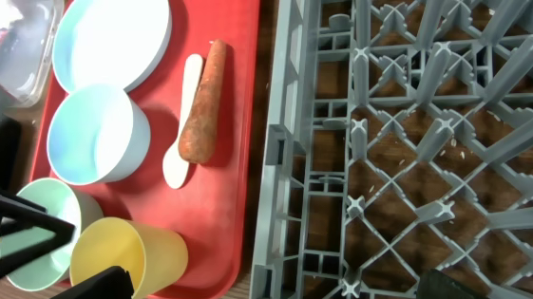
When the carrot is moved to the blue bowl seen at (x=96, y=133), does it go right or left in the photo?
left
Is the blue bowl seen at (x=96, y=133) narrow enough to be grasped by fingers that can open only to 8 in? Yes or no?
yes
